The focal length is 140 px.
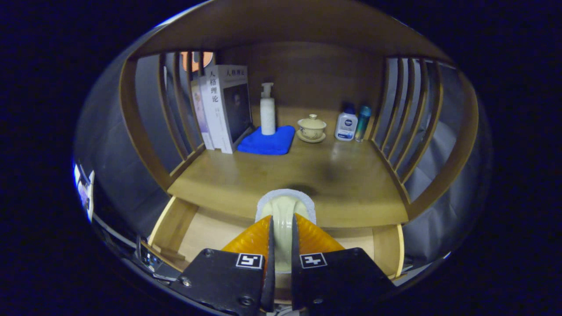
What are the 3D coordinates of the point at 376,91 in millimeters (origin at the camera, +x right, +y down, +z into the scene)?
(287, -248, 317)

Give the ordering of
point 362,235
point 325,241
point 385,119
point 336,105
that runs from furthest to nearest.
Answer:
point 336,105 → point 385,119 → point 362,235 → point 325,241

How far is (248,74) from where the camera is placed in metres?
0.350

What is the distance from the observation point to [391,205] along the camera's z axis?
211 millimetres

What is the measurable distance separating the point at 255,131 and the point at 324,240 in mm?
420

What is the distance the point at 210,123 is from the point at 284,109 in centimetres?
23.6

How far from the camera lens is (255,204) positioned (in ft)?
0.756

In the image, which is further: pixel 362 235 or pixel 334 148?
pixel 334 148

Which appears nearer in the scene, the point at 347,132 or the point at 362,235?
the point at 362,235

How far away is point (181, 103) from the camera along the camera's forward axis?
246 millimetres

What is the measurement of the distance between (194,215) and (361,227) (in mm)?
408

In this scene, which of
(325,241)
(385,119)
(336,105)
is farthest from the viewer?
(336,105)

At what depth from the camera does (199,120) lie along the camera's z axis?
0.316 metres

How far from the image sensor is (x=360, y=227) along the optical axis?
7.43 inches

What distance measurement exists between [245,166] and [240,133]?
140 millimetres

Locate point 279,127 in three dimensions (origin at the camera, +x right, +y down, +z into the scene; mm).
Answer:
(-18, -128, 466)

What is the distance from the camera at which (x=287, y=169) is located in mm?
314

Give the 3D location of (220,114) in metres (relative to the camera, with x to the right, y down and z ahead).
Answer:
(-0.152, -0.123, 0.290)

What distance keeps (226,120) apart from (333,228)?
0.343 metres

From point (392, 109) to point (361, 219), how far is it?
315mm

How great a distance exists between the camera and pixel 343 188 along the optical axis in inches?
10.33

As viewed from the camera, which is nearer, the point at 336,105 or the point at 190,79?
the point at 190,79

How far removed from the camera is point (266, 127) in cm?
41.8
